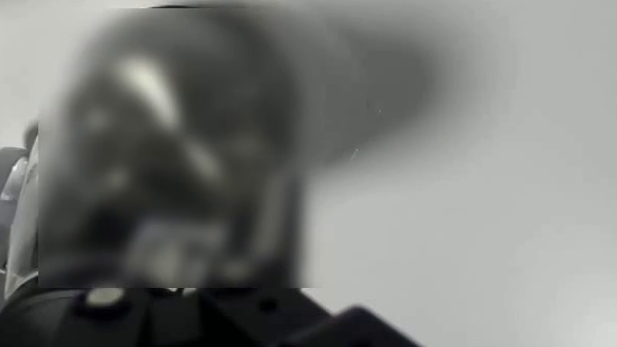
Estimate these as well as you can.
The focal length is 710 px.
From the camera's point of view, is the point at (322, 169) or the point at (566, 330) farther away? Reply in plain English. The point at (566, 330) is the more distant one.
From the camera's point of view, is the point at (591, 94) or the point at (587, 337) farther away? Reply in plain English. The point at (587, 337) is the more distant one.
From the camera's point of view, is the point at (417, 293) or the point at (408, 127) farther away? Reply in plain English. The point at (417, 293) is the more distant one.
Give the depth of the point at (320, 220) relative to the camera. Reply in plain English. The point at (320, 220) sits about 0.577m away.
